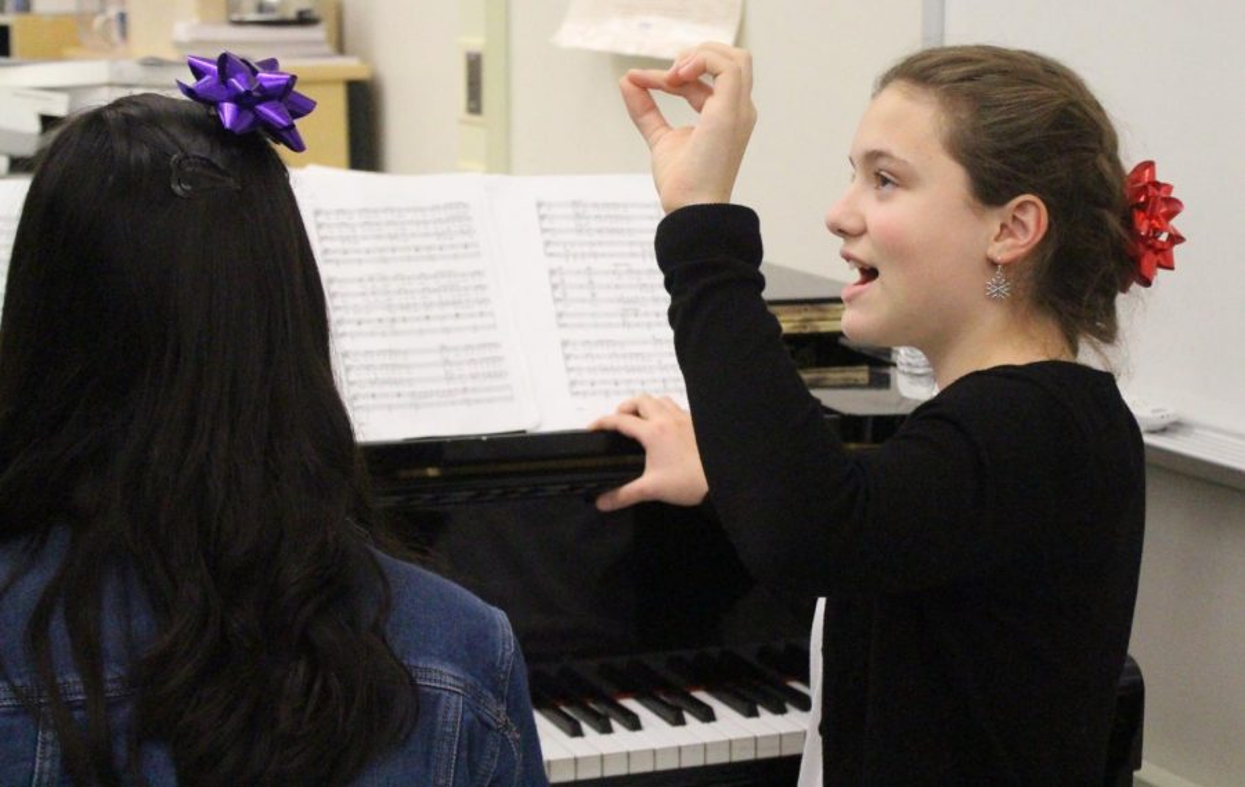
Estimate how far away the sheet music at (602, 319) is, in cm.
475.2
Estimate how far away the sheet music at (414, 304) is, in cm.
468.8
